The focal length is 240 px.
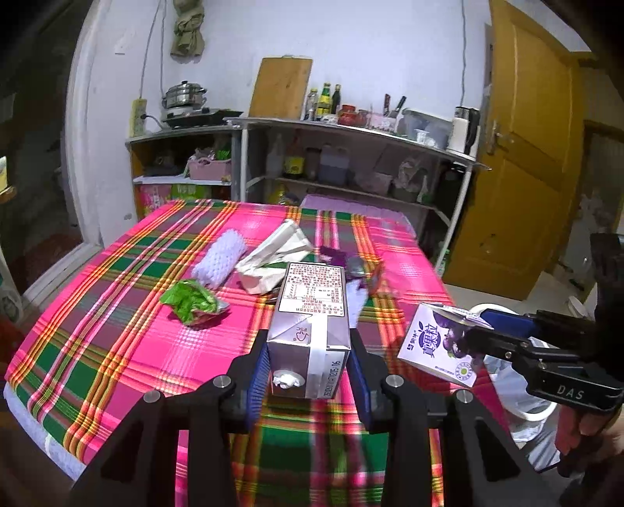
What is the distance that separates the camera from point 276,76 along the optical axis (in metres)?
1.037

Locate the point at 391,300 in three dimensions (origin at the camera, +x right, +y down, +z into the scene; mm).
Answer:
(109, 36, 303)

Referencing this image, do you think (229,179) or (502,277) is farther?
(502,277)

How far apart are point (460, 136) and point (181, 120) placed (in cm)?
128.4

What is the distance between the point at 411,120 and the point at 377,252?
0.986 m

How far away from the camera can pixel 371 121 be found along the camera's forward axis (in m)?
1.075

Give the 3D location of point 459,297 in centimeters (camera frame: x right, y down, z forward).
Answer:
(85.3, 14.2, 117.1)

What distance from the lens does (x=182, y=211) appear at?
478 mm

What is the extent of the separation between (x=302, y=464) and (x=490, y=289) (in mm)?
1585

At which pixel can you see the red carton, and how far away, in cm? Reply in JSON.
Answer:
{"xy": [312, 312], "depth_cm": 11.6}

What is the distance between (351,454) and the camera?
141mm

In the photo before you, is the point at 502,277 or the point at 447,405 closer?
the point at 447,405

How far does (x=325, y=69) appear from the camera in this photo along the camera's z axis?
1015 millimetres

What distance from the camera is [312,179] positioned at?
1267mm

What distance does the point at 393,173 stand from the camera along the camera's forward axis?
1.257 meters

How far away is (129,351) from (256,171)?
1154mm

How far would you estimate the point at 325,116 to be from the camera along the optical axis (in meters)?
1.075

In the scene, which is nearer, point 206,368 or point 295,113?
point 206,368
